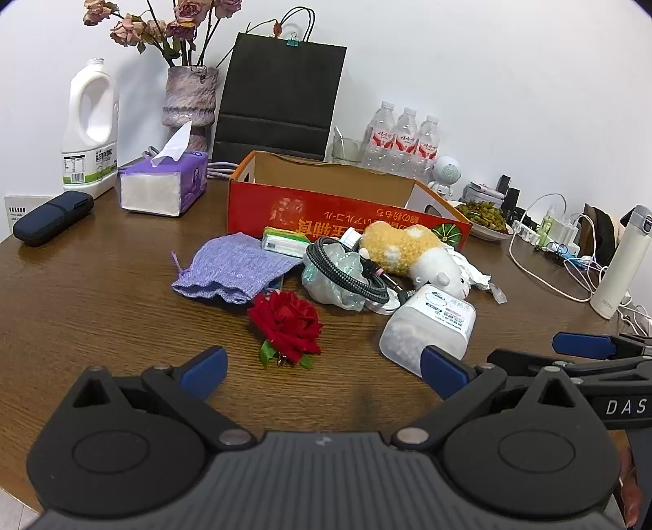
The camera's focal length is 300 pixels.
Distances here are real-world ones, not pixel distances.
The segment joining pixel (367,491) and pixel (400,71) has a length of 86 centimeters.
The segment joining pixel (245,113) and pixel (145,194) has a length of 34 centimeters.
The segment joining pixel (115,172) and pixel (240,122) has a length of 30 centimeters.
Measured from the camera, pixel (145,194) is 37 centimeters away.
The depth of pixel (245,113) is 59 centimeters.
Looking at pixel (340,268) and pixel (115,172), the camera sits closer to pixel (340,268).
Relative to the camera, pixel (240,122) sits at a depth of 60 centimeters.
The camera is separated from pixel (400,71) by 66 centimeters.
